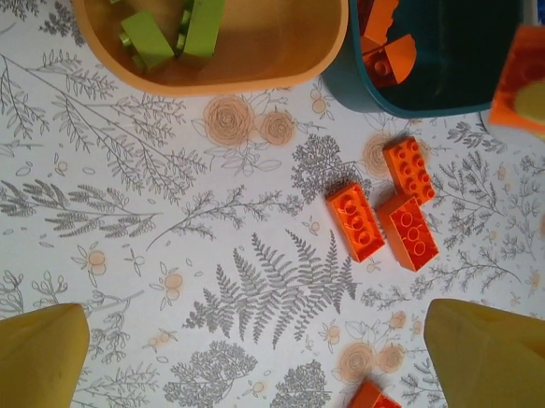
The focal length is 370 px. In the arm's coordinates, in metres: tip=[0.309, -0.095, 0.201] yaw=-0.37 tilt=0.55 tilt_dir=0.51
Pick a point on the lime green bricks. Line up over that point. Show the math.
Lime green bricks: pixel (204, 7)
Going straight down, the gripper lands at: (161, 223)
Gap right in the picture ≈ 0.025 m
Gap up in the picture ≈ 0.144 m
Picture right, in the arm's axes = (cos(yaw), sin(yaw)) = (cos(-0.37), sin(-0.37)) = (0.932, -0.362)
Picture up, in the arm's axes = (-sin(yaw), cos(yaw)) = (0.362, 0.932)
Move = gap right × picture right + gap up × picture up = 0.025 × (0.932, -0.362) + 0.144 × (0.362, 0.932) = (0.075, 0.125) m
Goal = tip + move = (0.309, -0.095) + (0.075, 0.125) = (0.384, 0.030) m
Length of the move = √(0.075² + 0.125²) = 0.146 m
Lined up before moving (within 0.02 m)? 0.146 ≥ 0.02, so no
